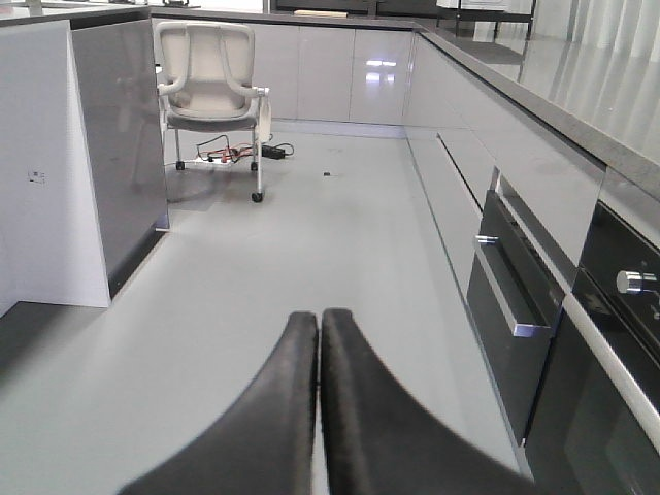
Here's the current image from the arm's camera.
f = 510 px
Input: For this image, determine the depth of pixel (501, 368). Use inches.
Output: Somewhere near 52.3 in.
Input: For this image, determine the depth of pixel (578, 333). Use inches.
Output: Somewhere near 34.6 in.
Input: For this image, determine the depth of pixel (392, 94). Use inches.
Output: Somewhere near 154.0 in.
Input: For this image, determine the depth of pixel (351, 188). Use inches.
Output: Somewhere near 114.9 in.
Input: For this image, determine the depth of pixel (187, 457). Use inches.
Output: Somewhere near 2.7 in.
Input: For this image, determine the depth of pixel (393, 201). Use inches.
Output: Somewhere near 108.4 in.
